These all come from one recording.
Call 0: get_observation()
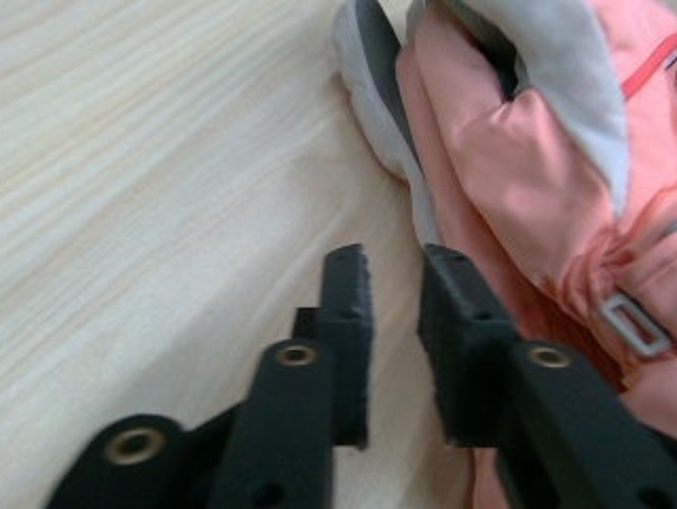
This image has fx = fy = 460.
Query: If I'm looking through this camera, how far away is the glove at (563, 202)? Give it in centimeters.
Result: 10.9
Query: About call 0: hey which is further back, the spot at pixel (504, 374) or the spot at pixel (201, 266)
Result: spot at pixel (201, 266)
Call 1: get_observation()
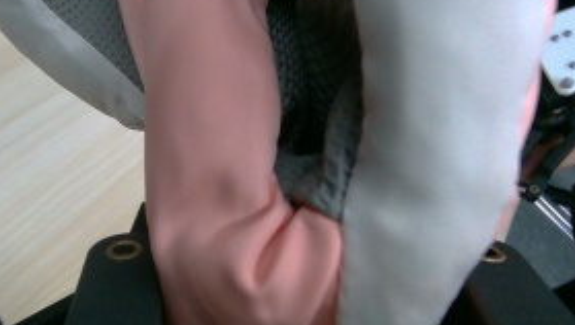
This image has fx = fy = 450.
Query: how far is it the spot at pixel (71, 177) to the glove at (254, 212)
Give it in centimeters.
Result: 26.7
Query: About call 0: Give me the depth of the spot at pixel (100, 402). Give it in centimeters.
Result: 13.1
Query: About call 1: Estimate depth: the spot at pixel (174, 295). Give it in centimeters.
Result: 6.5
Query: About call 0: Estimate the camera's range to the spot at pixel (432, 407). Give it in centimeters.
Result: 14.9
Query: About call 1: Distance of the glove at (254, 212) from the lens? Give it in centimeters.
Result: 6.3
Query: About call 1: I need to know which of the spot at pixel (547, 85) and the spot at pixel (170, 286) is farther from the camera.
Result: spot at pixel (547, 85)
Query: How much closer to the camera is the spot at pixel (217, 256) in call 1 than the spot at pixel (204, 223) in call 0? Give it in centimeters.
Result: 9.8
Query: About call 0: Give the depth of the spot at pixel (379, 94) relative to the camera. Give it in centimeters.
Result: 17.1
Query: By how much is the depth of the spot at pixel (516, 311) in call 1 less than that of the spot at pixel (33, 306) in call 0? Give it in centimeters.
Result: 7.1
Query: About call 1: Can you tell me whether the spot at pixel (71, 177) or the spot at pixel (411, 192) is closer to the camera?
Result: spot at pixel (411, 192)
